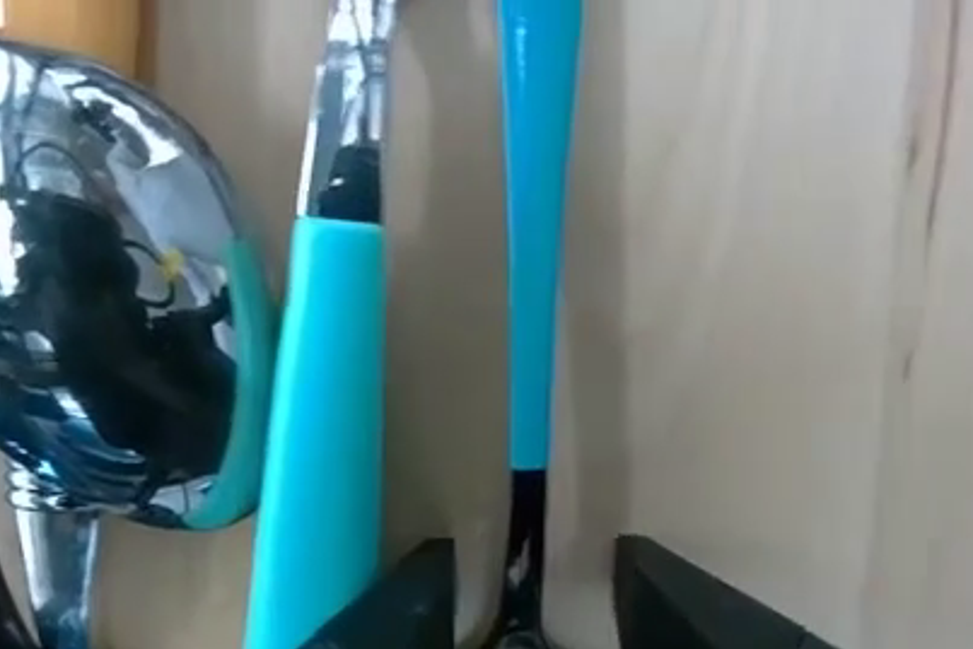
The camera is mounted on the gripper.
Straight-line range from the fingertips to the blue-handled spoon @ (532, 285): 4 centimeters.
